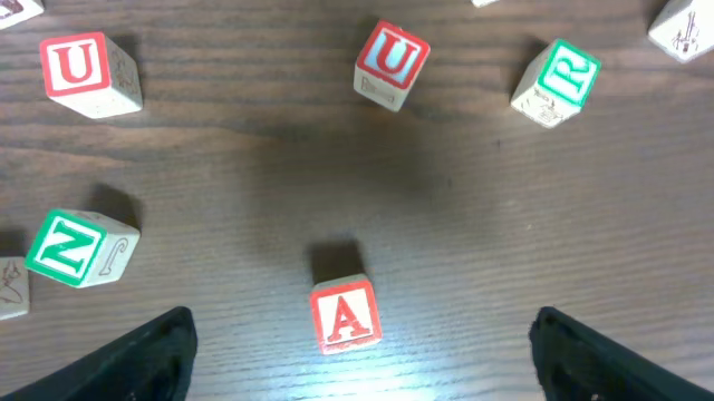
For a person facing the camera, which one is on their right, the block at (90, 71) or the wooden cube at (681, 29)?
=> The block.
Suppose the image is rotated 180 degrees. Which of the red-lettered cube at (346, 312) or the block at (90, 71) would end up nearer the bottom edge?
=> The block.
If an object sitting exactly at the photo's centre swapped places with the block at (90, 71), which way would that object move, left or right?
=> Left.
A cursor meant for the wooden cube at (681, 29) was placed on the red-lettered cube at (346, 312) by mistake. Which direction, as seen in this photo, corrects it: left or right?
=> Right.
